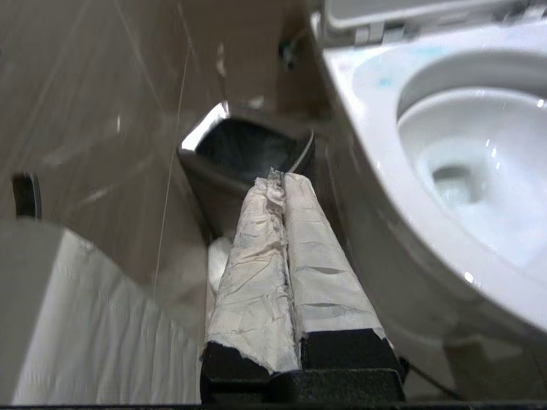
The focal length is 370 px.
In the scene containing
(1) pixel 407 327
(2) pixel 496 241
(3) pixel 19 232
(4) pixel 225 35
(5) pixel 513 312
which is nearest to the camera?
(3) pixel 19 232

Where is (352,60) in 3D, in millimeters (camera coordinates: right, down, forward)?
(118, -219, 572)

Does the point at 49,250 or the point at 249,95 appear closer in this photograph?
the point at 49,250

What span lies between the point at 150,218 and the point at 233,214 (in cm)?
18.9

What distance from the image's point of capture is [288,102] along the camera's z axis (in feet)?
3.752

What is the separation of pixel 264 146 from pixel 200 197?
0.165m

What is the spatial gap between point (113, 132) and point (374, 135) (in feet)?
1.104

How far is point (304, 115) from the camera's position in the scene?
1174mm

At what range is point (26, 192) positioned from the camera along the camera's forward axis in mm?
194

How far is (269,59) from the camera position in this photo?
1012 mm

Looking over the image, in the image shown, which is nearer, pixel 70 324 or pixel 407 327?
pixel 70 324

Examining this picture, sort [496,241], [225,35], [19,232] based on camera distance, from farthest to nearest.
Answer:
[225,35] > [496,241] > [19,232]

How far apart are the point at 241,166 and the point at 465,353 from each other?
0.561 meters

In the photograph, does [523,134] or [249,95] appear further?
[249,95]

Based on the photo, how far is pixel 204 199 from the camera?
2.392 ft

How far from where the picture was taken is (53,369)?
0.170m

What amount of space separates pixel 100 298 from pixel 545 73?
641mm

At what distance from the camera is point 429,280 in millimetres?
439

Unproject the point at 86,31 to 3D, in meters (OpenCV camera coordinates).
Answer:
(-0.218, -0.202, 0.414)

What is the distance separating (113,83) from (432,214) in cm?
42.4

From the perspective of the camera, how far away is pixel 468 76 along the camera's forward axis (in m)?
0.585

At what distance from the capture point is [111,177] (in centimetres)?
44.8

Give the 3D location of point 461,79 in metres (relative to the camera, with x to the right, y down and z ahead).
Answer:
(0.286, -0.192, 0.590)
